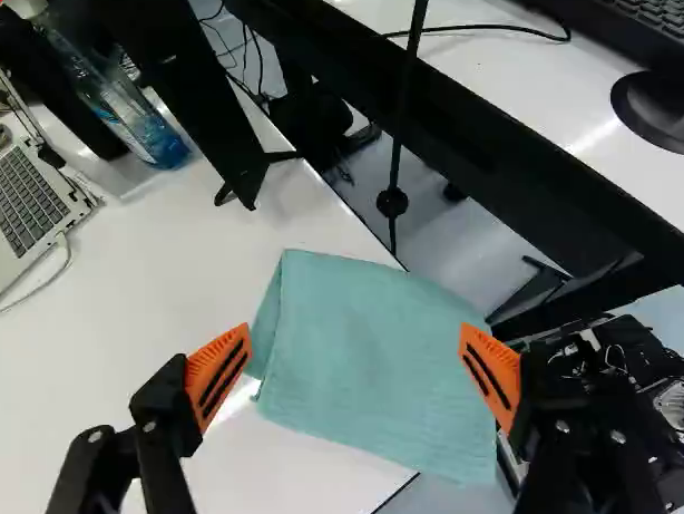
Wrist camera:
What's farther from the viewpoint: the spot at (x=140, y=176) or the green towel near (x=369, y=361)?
The spot at (x=140, y=176)
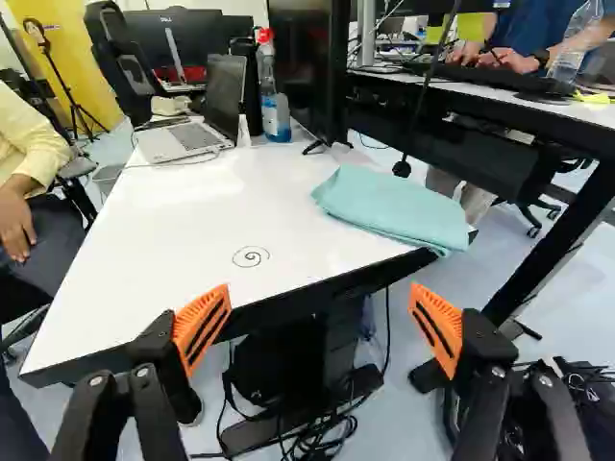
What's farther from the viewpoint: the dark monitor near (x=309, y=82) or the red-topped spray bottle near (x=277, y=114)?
The red-topped spray bottle
